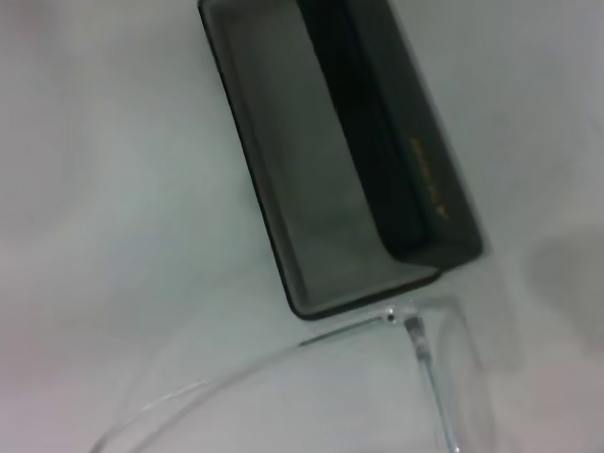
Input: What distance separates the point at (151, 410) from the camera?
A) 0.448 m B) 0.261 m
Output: B
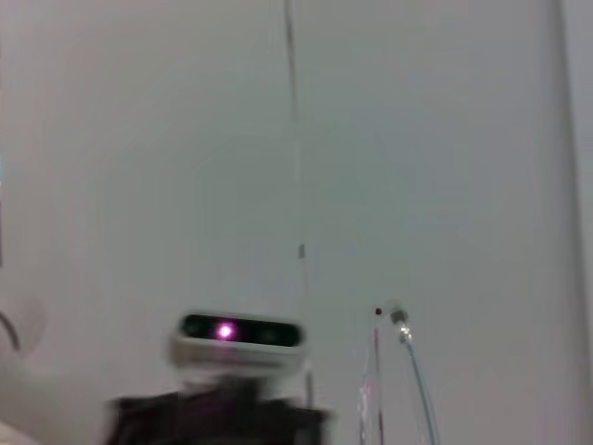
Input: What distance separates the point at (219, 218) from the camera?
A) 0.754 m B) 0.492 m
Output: A
